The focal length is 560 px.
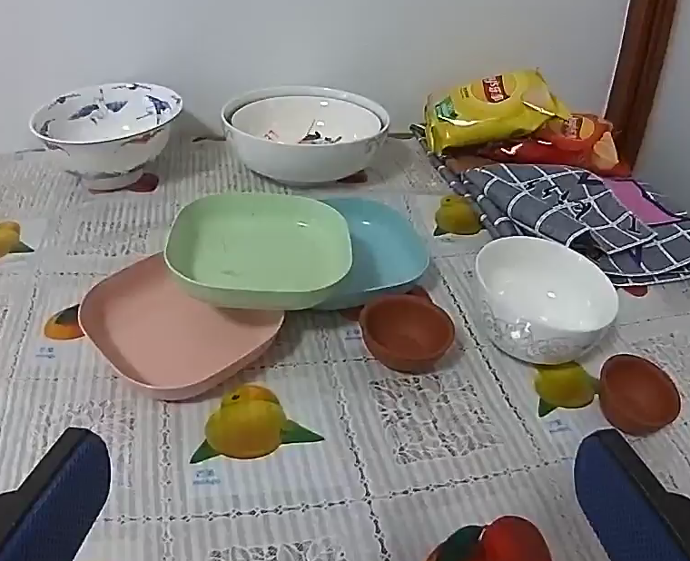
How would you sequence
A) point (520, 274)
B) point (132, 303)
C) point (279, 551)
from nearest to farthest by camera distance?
point (279, 551)
point (132, 303)
point (520, 274)

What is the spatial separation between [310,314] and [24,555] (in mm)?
385

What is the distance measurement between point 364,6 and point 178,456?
23.08 inches

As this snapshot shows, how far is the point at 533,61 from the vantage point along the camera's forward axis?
758 millimetres

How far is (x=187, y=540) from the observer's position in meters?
0.287

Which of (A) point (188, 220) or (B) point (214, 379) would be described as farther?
(A) point (188, 220)

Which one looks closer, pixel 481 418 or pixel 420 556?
pixel 420 556

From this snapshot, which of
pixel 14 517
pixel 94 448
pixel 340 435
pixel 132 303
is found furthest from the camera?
pixel 132 303

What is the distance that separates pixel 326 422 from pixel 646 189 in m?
0.504

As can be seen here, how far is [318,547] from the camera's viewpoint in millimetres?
295

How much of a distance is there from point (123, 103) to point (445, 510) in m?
0.589

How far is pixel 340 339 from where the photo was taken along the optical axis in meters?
0.434

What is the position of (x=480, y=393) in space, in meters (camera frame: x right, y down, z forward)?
(0.100, 0.084, 0.400)

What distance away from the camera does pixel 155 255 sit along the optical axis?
0.447 meters

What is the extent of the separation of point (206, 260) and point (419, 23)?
18.23 inches

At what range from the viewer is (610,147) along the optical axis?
649mm

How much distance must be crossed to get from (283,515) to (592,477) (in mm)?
247

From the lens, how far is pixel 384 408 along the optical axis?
38.3 cm

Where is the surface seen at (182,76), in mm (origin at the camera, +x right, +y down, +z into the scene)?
(-207, -260, 662)

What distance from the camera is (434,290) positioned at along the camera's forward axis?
1.609 feet

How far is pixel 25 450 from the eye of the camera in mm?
316

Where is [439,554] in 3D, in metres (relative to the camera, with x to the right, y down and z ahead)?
(0.055, 0.160, 0.296)
